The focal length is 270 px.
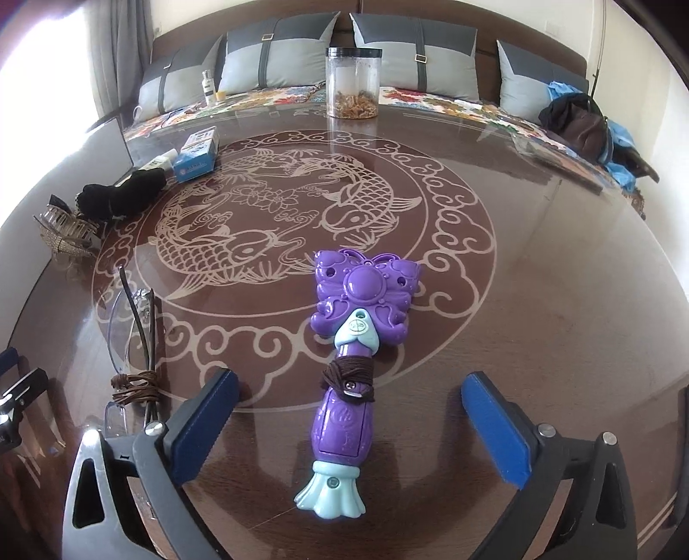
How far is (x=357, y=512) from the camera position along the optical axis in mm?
70

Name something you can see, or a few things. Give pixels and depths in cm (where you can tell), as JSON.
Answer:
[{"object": "dark bag", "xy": [581, 121]}, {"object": "purple butterfly-shaped toy wand", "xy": [360, 345], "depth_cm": 10.8}, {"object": "clear jar", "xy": [353, 82]}]

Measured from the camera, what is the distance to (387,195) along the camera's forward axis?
0.20 metres

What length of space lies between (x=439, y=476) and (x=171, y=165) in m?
0.40

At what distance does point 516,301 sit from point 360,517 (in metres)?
0.15

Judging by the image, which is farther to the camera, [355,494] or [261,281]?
[261,281]

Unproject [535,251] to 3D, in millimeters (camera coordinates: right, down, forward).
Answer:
(148, -35, 171)

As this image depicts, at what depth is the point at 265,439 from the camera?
99mm

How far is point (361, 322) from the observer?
113 millimetres

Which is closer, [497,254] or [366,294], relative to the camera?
[366,294]

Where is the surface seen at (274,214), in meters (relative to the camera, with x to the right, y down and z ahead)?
(-0.056, -0.061, 0.187)

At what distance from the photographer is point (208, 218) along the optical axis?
0.19m

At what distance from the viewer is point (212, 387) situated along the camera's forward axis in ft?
0.30

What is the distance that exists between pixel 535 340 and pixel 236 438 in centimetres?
16.6

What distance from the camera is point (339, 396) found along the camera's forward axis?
0.09 m

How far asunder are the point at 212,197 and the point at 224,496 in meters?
0.23

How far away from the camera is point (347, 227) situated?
0.584 ft

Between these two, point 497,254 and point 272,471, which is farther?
point 497,254
